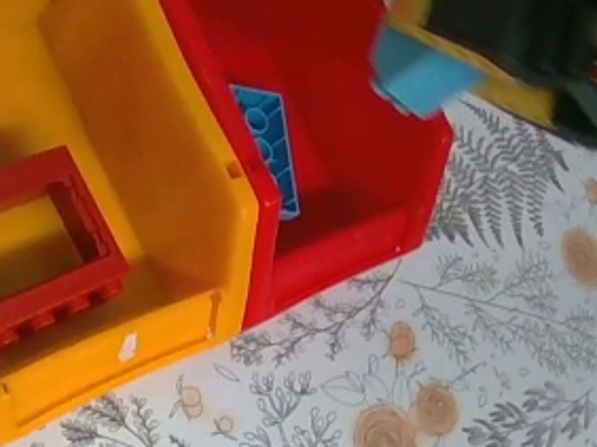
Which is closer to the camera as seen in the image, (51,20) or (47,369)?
(47,369)

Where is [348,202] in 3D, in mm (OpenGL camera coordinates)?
(24, 10, -425)

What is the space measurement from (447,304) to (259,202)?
18.8 cm

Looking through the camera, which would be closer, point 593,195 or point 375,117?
point 375,117

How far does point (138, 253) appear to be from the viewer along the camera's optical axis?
354mm

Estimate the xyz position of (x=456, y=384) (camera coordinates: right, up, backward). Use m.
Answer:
(0.083, -0.086, -0.445)

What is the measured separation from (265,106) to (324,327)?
0.111 m

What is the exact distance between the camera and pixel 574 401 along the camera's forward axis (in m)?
0.494

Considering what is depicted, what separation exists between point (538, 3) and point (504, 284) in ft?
0.851

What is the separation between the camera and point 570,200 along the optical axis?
0.561 m

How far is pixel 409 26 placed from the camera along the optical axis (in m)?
0.284

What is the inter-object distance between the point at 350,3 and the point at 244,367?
0.174 metres

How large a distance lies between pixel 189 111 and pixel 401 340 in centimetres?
18.8

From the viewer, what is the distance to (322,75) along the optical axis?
1.357 ft

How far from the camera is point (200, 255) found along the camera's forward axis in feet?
1.064

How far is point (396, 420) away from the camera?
41.4 centimetres

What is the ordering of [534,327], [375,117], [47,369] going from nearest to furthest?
[47,369] → [375,117] → [534,327]

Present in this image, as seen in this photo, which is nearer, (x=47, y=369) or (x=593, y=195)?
(x=47, y=369)

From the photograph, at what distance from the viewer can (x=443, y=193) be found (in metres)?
0.493

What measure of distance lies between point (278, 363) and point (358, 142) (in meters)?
0.113

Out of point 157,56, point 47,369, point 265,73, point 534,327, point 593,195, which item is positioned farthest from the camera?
point 593,195

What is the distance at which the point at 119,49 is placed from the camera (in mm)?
326

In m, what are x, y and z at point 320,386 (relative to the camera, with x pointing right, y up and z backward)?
(0.010, -0.078, -0.394)
